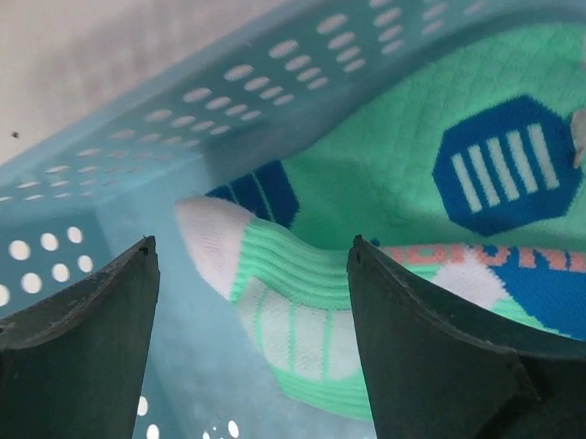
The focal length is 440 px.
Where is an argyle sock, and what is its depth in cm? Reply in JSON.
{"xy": [516, 149], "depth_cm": 15.0}
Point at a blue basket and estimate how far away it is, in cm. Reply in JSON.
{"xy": [29, 228], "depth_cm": 19.0}
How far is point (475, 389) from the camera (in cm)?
6.3
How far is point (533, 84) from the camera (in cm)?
14.6
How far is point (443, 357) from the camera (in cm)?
7.3
